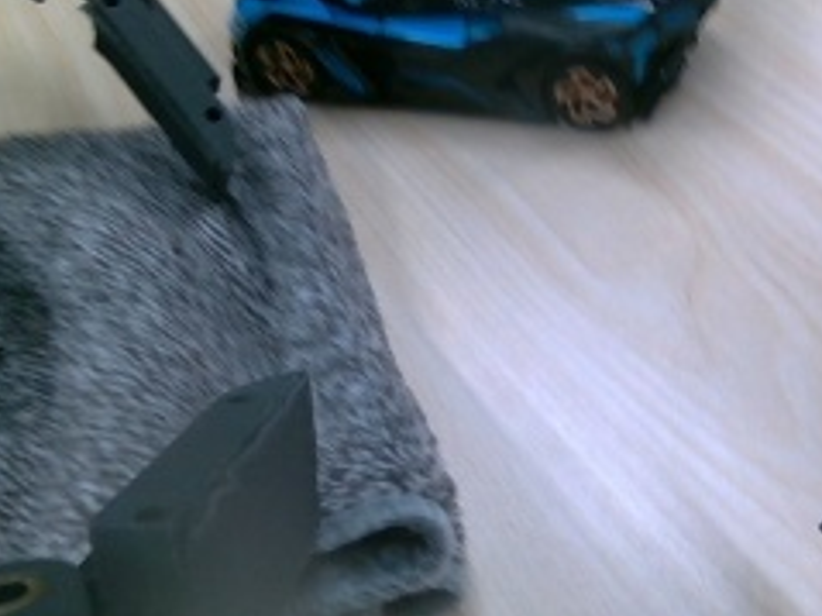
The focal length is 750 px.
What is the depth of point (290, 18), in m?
0.202
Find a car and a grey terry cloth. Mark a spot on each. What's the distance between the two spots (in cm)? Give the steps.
Car: pixel (548, 39), depth: about 18.5 cm
Grey terry cloth: pixel (153, 294), depth: about 13.3 cm
Difference across the image: about 10.0 cm
Depth difference = 18.5 - 13.3 = 5.2 cm
Distance = sqrt(difference across the image^2 + depth difference^2) = sqrt(10.0^2 + 5.2^2) = 11.3 cm
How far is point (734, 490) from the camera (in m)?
0.141
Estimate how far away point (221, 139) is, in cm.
15.2
